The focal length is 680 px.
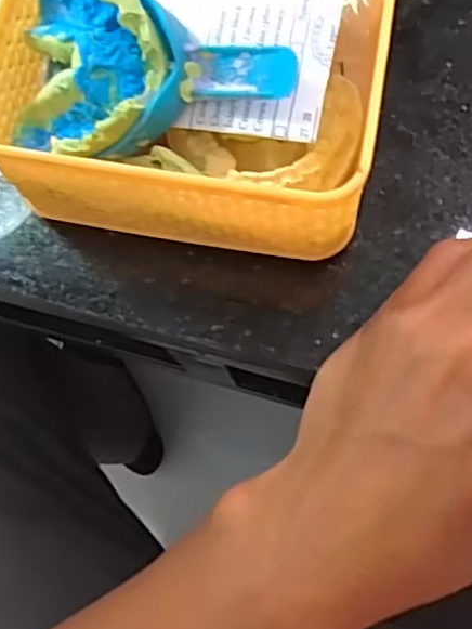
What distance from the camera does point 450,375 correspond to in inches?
7.75

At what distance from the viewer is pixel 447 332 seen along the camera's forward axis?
199 millimetres

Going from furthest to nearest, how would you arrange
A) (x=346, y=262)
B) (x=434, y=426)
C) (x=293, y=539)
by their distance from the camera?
(x=346, y=262), (x=293, y=539), (x=434, y=426)

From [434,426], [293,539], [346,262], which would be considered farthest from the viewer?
[346,262]

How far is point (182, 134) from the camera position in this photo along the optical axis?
238 millimetres

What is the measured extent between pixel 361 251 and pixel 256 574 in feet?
0.379

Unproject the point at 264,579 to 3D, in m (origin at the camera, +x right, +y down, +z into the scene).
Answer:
(0.009, 0.081, 0.223)

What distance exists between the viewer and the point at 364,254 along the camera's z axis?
25.4 centimetres

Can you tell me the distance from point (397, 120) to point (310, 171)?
66 millimetres

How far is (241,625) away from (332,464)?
0.056 meters

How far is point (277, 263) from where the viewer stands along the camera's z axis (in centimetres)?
25.4

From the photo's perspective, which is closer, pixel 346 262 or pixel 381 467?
pixel 381 467

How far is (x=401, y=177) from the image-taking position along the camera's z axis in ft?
0.851

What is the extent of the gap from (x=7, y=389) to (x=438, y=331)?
15.39 inches

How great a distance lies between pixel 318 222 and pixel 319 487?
0.273 feet

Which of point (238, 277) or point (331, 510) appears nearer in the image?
point (331, 510)

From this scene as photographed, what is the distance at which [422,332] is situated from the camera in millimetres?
204

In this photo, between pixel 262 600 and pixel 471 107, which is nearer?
pixel 262 600

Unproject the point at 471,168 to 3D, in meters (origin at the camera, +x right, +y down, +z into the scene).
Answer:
(0.093, -0.058, 0.258)

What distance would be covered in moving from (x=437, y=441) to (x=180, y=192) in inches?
4.19

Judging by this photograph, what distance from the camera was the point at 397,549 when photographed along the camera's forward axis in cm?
20.7

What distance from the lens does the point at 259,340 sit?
0.820 ft

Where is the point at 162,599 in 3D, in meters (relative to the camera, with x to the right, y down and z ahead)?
(-0.025, 0.097, 0.253)
